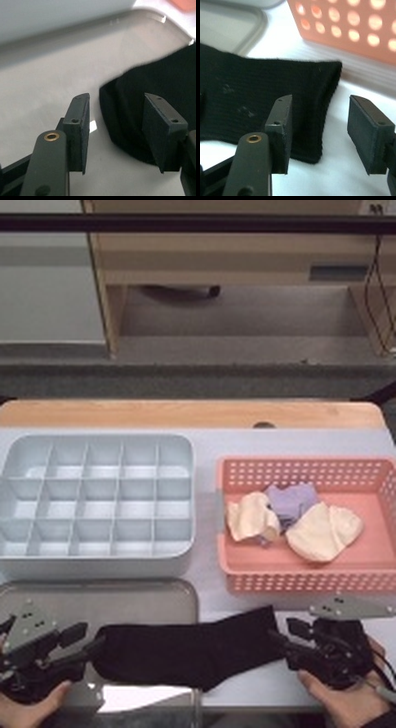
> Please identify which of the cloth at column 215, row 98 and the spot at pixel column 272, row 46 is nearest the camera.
the cloth at column 215, row 98
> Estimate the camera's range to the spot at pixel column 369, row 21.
114 mm
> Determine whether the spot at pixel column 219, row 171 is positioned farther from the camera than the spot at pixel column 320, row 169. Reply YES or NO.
NO
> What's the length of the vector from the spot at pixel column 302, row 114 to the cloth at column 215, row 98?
83 mm
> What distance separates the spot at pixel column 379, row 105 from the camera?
126 mm
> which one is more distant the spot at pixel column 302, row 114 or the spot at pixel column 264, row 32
the spot at pixel column 264, row 32
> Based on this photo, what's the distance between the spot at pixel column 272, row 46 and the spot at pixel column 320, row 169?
129 mm
